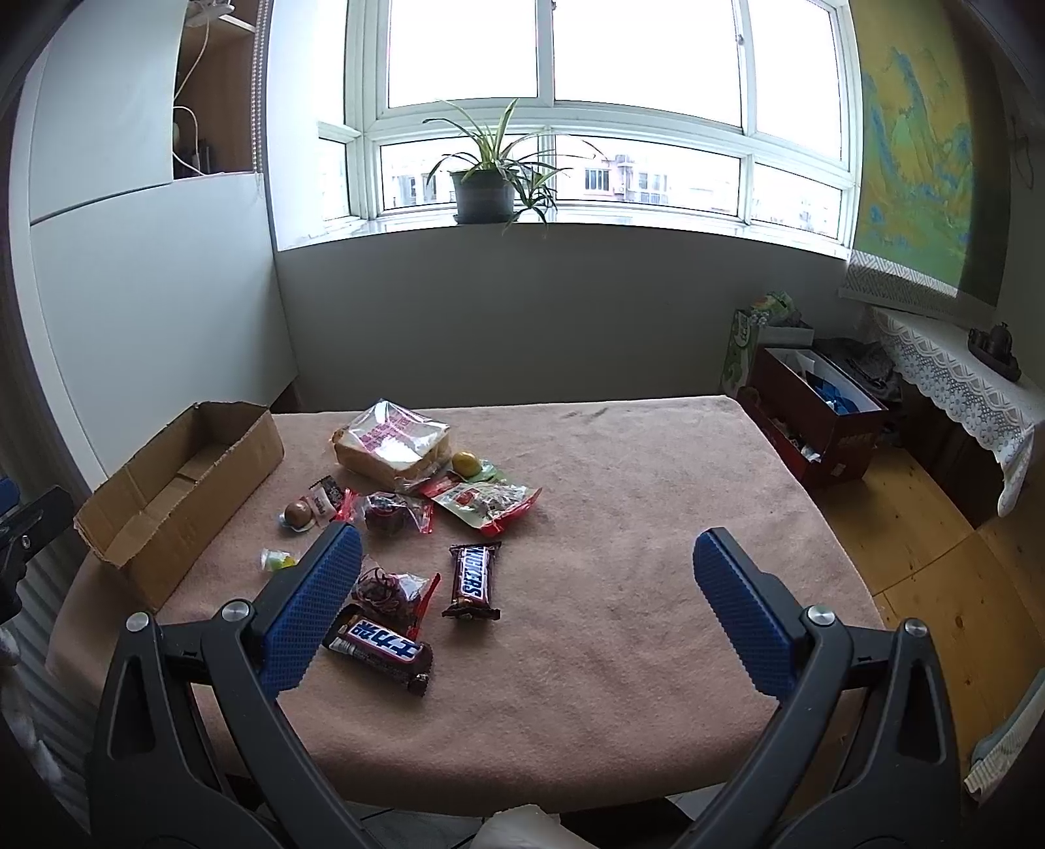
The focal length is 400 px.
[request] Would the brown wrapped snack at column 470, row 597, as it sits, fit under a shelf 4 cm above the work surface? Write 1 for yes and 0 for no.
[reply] 1
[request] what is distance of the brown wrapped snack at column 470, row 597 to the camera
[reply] approximately 24.9 cm
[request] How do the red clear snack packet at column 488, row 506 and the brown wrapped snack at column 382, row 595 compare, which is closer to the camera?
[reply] the brown wrapped snack
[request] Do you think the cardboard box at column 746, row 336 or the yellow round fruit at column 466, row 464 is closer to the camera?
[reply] the yellow round fruit
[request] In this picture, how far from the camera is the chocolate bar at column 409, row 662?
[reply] approximately 20.4 cm
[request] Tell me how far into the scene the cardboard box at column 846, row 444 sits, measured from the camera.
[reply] approximately 60.6 cm
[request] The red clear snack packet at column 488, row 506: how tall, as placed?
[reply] approximately 1.6 cm
